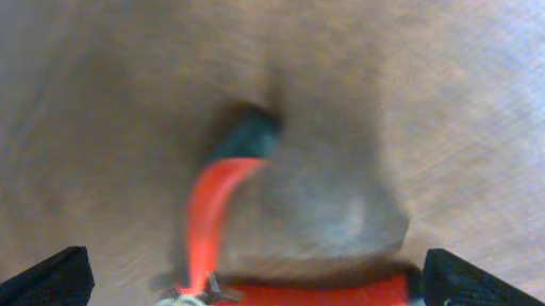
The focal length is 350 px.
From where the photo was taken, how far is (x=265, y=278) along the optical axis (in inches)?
5.33

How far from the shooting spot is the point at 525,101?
0.271 feet

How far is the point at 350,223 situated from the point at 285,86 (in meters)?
0.049

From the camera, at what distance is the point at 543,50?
7.7 centimetres

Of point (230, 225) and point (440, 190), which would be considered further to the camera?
point (230, 225)

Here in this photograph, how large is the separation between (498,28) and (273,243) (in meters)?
0.091

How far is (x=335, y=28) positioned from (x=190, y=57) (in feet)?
0.136

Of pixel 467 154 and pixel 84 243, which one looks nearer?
pixel 467 154

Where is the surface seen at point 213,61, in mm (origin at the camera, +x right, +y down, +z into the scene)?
(-17, -26, 96)

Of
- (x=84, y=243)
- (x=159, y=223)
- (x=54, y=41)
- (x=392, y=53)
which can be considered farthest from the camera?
(x=84, y=243)

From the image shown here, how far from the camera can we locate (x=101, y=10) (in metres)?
0.096

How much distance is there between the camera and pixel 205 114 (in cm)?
10.5

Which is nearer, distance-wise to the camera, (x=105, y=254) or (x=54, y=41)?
(x=54, y=41)

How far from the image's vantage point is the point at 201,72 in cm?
9.9

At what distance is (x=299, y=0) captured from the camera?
0.272 feet

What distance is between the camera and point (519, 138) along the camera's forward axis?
0.285 ft

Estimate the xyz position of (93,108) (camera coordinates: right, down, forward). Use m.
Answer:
(-0.062, -0.015, 0.115)

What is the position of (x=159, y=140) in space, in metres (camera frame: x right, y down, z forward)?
(-0.039, -0.004, 0.115)

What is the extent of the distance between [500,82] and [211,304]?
4.79 inches

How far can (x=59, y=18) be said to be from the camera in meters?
0.101

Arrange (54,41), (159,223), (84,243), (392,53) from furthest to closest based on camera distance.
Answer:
1. (84,243)
2. (159,223)
3. (54,41)
4. (392,53)

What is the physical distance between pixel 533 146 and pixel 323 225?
0.061 metres

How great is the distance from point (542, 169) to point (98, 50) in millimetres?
127
